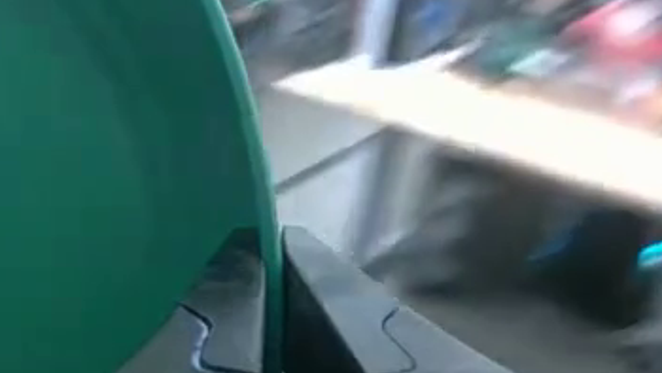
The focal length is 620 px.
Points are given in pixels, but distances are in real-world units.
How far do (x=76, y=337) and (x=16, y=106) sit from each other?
0.181 feet

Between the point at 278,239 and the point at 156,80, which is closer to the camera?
the point at 278,239

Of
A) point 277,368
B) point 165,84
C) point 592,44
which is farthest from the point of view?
point 592,44

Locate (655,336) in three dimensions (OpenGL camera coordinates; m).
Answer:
(1.122, -0.520, -2.401)

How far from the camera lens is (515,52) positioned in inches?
96.00

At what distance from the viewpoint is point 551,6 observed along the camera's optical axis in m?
2.923

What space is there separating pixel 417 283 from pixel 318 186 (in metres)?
0.916

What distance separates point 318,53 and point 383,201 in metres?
2.103

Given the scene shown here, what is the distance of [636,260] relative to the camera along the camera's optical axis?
2347mm

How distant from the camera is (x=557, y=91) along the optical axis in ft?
8.024

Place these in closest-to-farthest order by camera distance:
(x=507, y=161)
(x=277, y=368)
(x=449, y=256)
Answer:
(x=277, y=368)
(x=507, y=161)
(x=449, y=256)

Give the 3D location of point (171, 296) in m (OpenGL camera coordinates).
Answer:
(-0.035, -0.024, -0.133)

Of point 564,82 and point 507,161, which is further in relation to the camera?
point 564,82

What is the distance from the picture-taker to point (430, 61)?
259.7 cm

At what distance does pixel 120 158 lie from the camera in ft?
0.437

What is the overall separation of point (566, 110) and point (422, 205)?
2.084ft

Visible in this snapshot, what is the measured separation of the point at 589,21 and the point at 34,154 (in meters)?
2.983

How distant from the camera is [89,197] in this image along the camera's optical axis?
13.4 cm

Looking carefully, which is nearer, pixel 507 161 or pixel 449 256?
pixel 507 161

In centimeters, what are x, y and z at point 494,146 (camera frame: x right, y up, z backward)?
(42.5, 10.8, -172.2)

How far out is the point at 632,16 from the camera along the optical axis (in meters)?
2.764

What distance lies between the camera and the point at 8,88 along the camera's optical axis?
5.17 inches

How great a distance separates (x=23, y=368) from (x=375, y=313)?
0.343ft
